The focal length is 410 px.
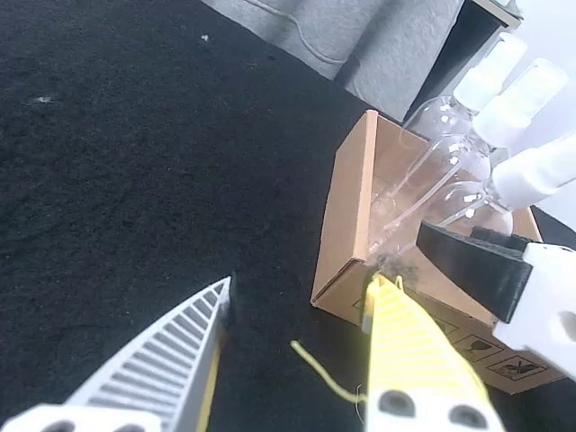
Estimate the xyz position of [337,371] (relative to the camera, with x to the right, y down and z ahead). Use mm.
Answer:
(31, 84, 215)

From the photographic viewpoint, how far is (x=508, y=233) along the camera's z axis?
0.648 feet

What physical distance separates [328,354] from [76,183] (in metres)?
0.16

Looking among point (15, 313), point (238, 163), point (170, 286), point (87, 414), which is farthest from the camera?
point (238, 163)

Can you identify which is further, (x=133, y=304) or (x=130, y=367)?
(x=133, y=304)

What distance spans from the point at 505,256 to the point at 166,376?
119 mm

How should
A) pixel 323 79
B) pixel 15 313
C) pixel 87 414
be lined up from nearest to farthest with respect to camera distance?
pixel 87 414 < pixel 15 313 < pixel 323 79

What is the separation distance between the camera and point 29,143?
215 millimetres

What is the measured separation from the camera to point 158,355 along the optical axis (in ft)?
0.30

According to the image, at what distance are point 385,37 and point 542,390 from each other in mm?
437

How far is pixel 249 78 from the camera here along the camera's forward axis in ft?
1.10

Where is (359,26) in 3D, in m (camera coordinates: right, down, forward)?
(0.107, -0.243, 0.540)

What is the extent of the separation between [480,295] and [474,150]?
103mm

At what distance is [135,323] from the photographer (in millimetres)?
186

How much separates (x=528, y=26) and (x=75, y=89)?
4.294 feet

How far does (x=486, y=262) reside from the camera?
5.95 inches

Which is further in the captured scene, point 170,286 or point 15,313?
point 170,286

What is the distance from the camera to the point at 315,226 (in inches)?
10.63

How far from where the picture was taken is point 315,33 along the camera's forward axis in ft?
1.82

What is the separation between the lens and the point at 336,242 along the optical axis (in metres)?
0.23

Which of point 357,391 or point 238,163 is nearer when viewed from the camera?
point 357,391

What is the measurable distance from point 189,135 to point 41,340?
14.9 cm

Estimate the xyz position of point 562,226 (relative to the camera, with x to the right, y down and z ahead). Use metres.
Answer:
(0.293, 0.016, 0.422)
